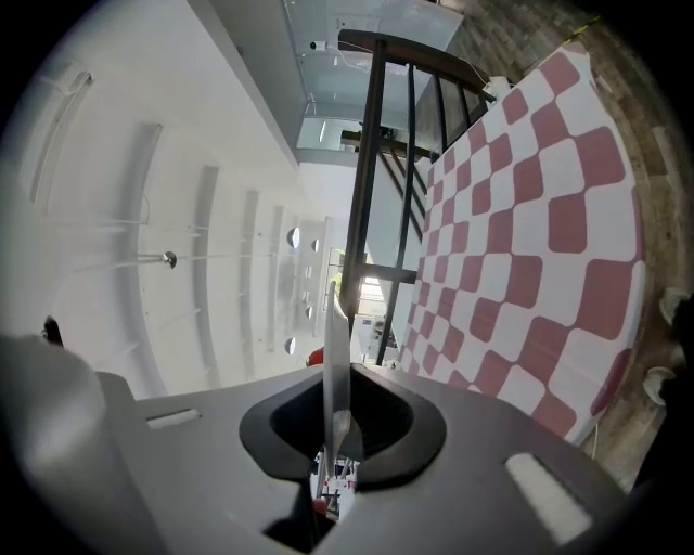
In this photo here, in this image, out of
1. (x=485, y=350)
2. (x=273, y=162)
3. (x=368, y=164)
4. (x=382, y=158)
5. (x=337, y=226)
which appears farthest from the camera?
(x=337, y=226)

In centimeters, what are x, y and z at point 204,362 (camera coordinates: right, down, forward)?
(-303.3, 173.5, 261.1)

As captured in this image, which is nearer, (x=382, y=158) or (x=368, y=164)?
(x=368, y=164)

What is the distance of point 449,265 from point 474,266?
0.310ft

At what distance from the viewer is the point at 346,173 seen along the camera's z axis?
313.8 cm

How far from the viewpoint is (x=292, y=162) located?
2.617m

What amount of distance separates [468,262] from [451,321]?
15.4 centimetres

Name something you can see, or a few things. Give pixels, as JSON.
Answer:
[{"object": "plate", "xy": [333, 324]}, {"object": "checked table", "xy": [521, 249]}]

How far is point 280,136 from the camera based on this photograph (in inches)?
75.65

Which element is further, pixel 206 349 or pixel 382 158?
pixel 206 349

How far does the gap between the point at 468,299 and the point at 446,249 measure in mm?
173

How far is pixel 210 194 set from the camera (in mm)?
2323

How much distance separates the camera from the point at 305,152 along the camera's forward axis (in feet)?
9.360

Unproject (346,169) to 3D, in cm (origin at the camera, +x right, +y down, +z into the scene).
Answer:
(-3.4, -226.5, 299.4)

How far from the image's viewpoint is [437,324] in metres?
0.439

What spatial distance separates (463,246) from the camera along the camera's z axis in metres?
0.365

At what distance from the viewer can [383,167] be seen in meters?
2.044

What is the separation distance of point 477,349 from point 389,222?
6.815 feet
